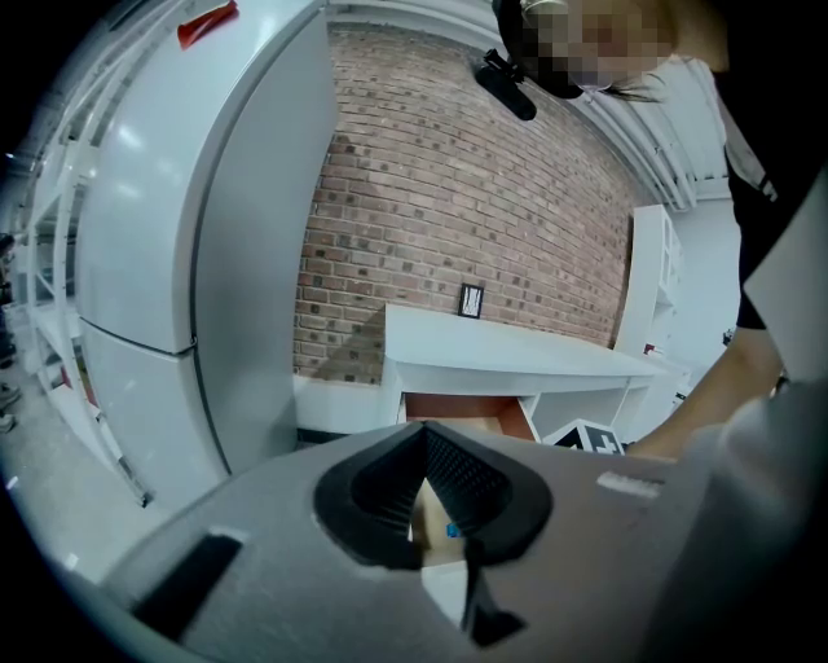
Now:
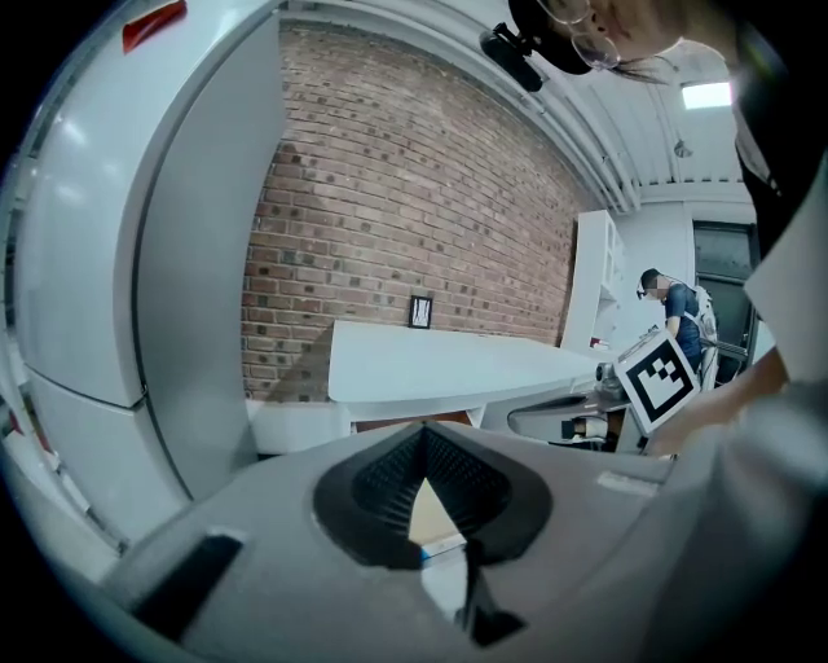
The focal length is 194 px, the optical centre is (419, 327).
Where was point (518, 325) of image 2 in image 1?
[570, 324]
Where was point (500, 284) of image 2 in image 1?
[553, 277]
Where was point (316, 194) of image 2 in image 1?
[371, 182]
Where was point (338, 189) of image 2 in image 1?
[392, 177]
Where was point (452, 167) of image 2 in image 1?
[503, 156]
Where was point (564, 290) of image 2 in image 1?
[620, 290]
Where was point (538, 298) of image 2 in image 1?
[593, 296]
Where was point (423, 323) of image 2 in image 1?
[473, 312]
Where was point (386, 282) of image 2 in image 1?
[437, 269]
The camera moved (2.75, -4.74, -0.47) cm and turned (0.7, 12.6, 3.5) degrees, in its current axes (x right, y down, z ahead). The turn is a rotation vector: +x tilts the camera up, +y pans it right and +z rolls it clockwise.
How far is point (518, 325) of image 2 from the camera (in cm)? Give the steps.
In image 1: (570, 324)
Lens distortion: too large to triangulate
Depth by eye ≈ 127.3 cm
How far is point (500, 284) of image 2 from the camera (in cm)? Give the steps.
In image 1: (553, 277)
Lens distortion: too large to triangulate
Depth by eye ≈ 112.4 cm
